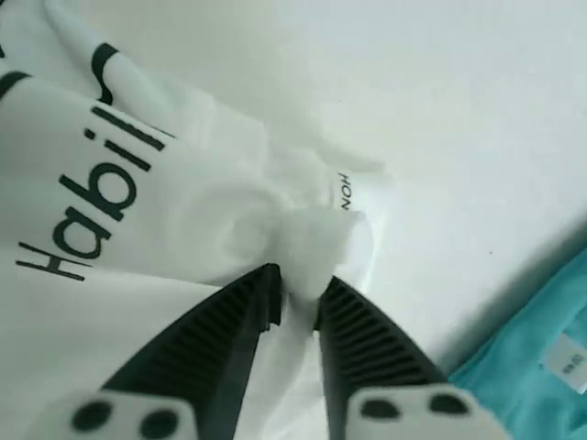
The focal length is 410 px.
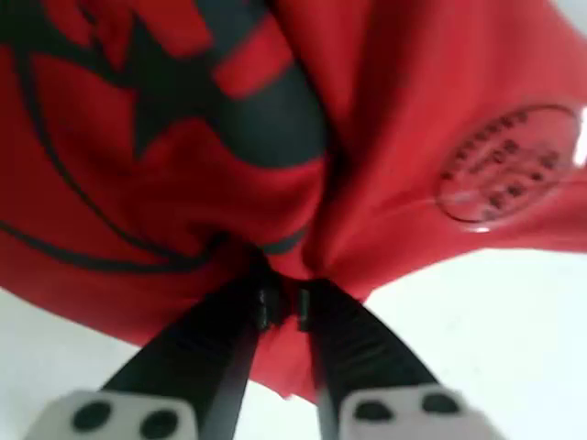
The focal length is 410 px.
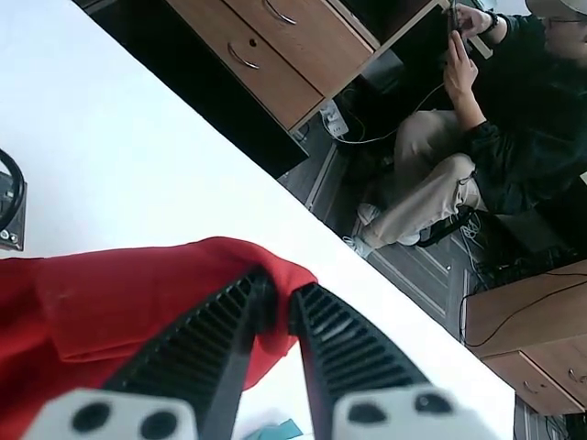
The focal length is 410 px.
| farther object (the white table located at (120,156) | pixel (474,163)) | pixel (474,163) |
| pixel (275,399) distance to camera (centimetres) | 34.1 |
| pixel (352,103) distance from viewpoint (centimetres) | 196.6 |
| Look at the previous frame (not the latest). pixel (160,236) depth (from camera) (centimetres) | 12.7 |
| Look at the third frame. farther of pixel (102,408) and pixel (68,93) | pixel (68,93) |
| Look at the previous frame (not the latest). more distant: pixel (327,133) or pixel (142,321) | pixel (142,321) |
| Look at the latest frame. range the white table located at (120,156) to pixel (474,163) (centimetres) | 113.1 |
